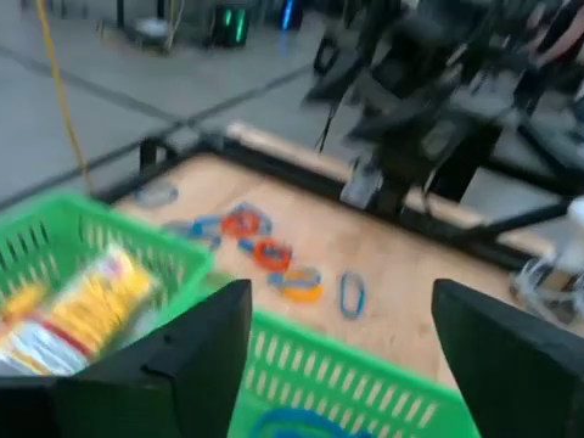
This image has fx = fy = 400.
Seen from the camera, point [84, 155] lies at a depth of 225.0 cm.
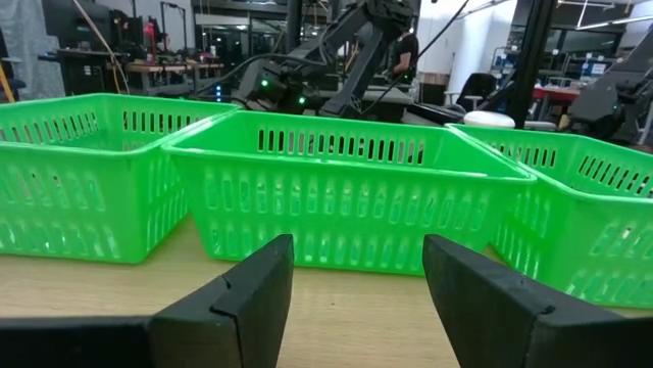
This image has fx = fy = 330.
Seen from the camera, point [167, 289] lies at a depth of 19.5 cm.
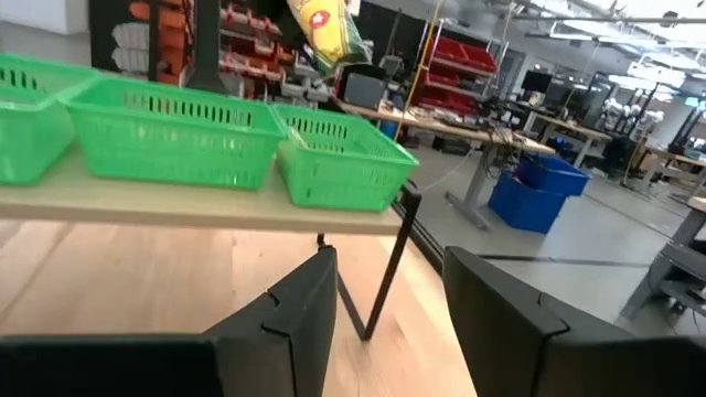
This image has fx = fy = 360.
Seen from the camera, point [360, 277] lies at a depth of 49.5 cm.
